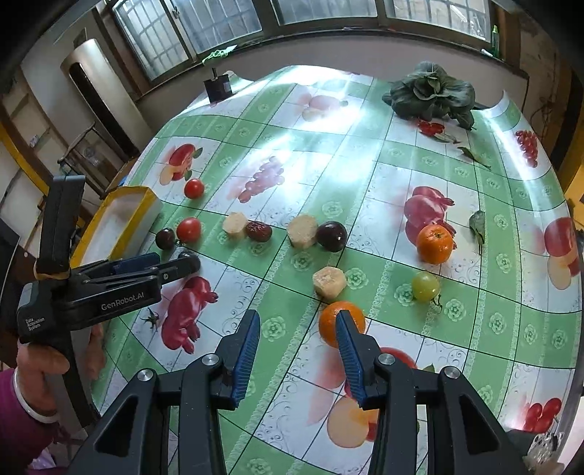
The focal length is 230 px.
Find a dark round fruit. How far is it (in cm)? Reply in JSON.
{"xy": [331, 233], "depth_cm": 19.7}
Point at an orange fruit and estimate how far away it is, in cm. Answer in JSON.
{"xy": [327, 319], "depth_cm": 15.9}
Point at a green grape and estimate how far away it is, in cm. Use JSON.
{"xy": [424, 282], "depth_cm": 16.0}
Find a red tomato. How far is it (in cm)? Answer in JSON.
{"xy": [189, 228], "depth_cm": 24.8}
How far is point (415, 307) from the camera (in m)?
0.170
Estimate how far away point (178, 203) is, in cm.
32.0
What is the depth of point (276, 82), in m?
0.366
